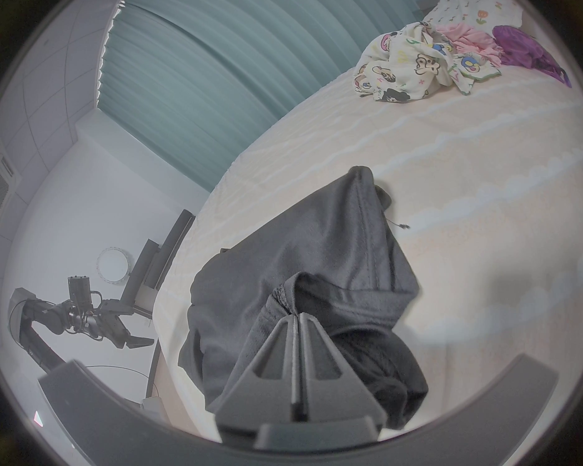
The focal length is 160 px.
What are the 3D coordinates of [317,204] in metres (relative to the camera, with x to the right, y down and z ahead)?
(0.021, -0.023, 0.129)

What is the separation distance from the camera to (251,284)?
14.1cm

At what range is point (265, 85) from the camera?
1.081 metres

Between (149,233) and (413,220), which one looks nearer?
(413,220)

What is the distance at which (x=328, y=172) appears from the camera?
21.4cm

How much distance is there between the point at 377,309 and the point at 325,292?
0.036 meters

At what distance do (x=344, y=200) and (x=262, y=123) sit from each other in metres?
1.698

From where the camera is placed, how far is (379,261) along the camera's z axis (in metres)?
0.096

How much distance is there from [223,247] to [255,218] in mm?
107

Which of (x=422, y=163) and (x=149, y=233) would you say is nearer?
(x=422, y=163)

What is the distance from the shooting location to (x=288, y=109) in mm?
1249

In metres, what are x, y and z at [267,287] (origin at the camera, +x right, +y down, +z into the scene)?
(-0.020, 0.044, 0.127)

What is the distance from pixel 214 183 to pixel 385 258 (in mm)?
2591

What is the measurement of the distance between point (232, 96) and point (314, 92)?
760 mm

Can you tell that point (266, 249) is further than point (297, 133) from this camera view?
No

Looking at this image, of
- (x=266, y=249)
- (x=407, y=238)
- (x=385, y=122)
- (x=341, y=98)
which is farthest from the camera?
(x=341, y=98)

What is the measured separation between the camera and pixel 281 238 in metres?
0.142

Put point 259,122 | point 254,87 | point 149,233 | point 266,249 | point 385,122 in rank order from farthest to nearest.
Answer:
point 149,233 → point 259,122 → point 254,87 → point 385,122 → point 266,249

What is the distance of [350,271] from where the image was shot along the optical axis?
0.106 m

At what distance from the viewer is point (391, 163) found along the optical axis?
142 mm

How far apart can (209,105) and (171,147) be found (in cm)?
94.9

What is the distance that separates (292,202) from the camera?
0.776ft

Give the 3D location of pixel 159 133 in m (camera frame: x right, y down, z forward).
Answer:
(-1.754, -1.319, 1.556)
